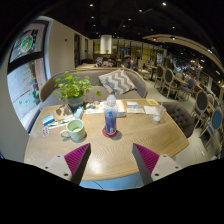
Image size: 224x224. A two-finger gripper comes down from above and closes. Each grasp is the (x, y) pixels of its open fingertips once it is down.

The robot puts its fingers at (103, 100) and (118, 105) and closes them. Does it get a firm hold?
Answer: Yes

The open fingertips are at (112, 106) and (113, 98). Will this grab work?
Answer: Yes

